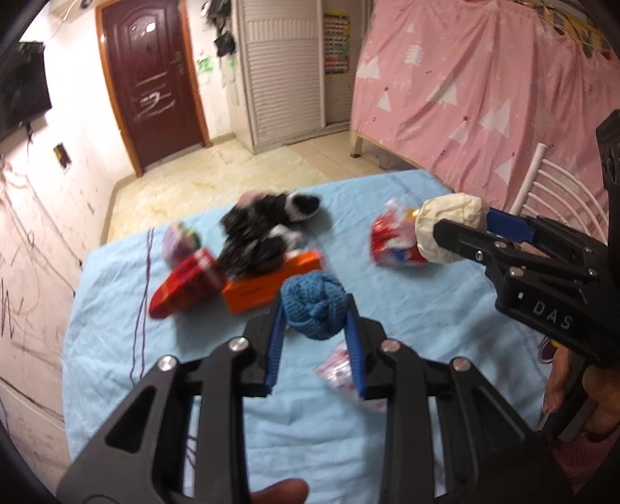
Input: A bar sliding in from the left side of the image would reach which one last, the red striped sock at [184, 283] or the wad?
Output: The wad.
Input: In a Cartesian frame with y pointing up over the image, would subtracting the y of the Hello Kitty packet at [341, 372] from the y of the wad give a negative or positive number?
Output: Positive.
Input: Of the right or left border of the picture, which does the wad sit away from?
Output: Left.
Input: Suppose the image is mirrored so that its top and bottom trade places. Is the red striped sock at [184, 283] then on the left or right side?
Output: Left.
